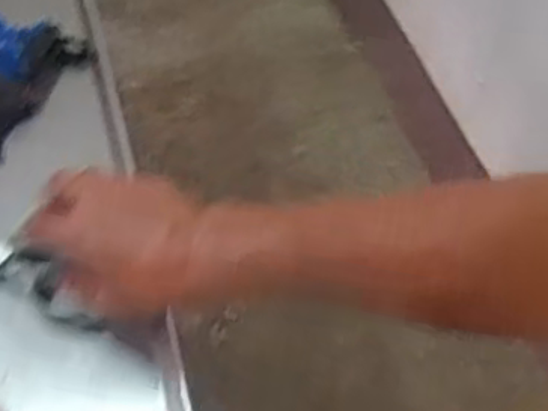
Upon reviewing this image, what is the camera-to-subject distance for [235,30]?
177.4cm

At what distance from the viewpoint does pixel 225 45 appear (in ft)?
5.820

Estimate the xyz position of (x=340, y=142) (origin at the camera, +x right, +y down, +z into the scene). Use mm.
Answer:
(135, -132, 1697)

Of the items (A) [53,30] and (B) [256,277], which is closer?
(B) [256,277]

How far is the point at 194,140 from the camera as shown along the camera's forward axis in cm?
166.9

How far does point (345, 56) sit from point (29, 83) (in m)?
1.195

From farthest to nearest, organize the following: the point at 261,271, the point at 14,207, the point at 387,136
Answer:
the point at 387,136
the point at 14,207
the point at 261,271

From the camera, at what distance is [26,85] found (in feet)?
2.250

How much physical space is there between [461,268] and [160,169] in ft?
4.031

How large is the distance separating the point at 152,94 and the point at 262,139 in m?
0.250

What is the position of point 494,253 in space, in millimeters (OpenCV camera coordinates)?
(116, 23, 452)

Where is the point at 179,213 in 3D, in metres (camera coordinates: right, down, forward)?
(-0.058, 0.003, 0.517)

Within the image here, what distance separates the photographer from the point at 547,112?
1451 millimetres

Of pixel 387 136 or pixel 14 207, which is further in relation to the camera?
pixel 387 136

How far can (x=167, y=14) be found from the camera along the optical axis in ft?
6.335

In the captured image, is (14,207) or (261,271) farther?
(14,207)

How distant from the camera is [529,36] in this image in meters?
1.383

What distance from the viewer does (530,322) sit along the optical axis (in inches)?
17.83

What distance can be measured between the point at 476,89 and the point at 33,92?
97.0 cm

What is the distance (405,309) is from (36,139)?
0.360 meters

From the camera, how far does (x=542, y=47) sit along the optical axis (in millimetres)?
1388

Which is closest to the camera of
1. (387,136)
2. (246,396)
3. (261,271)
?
(261,271)

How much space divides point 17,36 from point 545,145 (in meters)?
1.059
